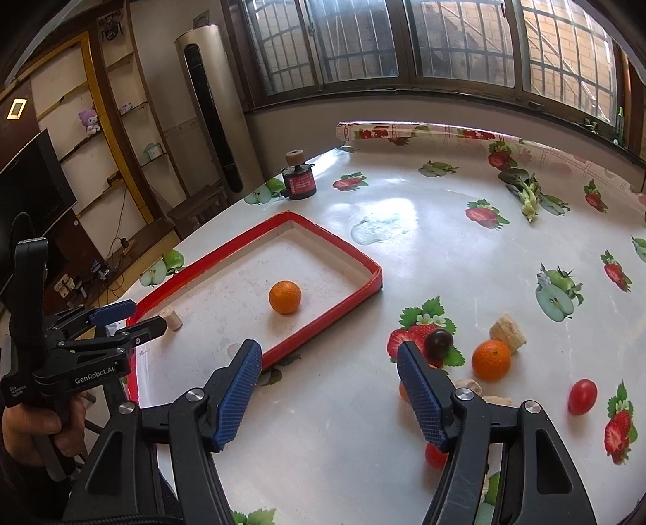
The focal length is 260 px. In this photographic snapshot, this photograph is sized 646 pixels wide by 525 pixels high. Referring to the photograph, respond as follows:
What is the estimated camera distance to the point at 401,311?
9.74 inches

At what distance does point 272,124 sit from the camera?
5.979 feet

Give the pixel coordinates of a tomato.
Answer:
(582, 397)

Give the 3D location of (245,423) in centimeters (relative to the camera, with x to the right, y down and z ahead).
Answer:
(-7.0, 14.2, 18.7)

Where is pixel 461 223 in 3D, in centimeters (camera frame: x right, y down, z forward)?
(20.4, -6.0, 33.4)

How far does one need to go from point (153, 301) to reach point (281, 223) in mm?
232

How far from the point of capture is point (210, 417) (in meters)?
0.06

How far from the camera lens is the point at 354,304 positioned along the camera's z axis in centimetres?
24.6

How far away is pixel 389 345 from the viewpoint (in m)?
0.22

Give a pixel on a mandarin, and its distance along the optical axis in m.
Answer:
(491, 359), 0.160 m

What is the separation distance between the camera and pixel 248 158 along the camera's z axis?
1.92 m

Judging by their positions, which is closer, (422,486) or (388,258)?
(422,486)

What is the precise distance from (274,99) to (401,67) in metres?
1.12

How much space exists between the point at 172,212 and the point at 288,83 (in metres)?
1.38

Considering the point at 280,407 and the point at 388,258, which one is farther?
the point at 388,258

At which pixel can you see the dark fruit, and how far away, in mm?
(440,342), 191 mm

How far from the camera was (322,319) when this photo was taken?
0.22m

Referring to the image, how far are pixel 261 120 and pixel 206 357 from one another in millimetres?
2109

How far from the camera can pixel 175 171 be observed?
5.637 ft

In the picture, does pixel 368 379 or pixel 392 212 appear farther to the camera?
pixel 392 212
